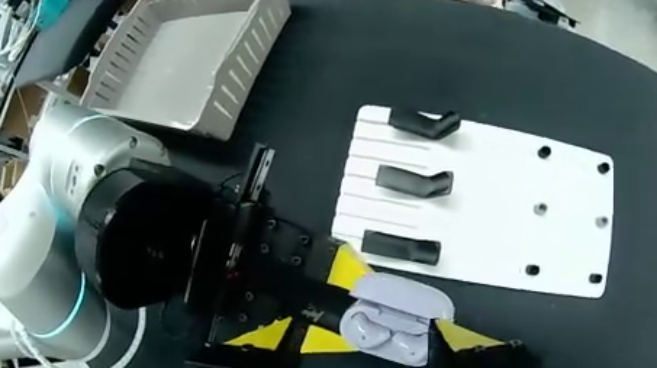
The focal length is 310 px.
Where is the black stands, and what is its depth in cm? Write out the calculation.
Position in the image: (415, 180)
Edges: (375, 178), (452, 186)
Size in pixels = sqrt((452 - 375)**2 + (186 - 178)**2) = 77 px
Actual size ~ 6.9 cm
Depth = focal length * actual size / size in pixels = 310 * 6.9 / 77 = 27.8 cm
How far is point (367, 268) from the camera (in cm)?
15.5
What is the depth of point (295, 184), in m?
0.322
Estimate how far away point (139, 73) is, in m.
0.411
